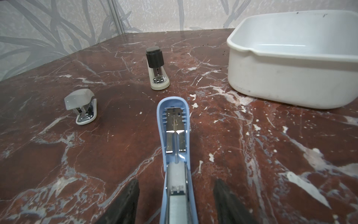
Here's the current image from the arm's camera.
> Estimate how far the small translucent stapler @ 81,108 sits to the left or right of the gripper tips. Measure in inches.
left: 5 in
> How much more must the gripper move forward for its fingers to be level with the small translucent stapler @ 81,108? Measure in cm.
about 10 cm
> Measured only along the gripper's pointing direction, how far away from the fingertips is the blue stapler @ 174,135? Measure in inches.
about 1 in
